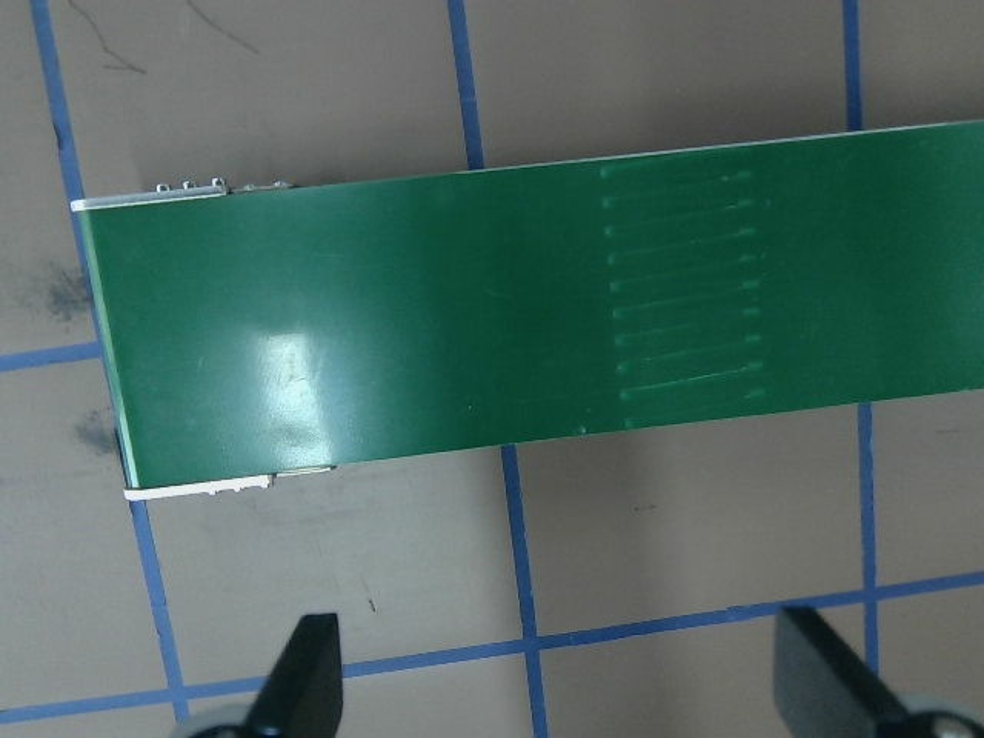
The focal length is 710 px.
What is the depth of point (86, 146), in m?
0.42
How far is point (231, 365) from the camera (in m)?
0.38
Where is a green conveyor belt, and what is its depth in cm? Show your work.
Position in the image: (335, 323)
Edge pixels: (531, 167), (559, 436)
Size in pixels = sqrt((559 - 531)^2 + (436 - 167)^2) = 270 px
Physical size: about 14.7 cm
Depth = focal length * physical size / size in pixels = 710 * 14.7 / 270 = 38.7 cm
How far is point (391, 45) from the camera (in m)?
0.43
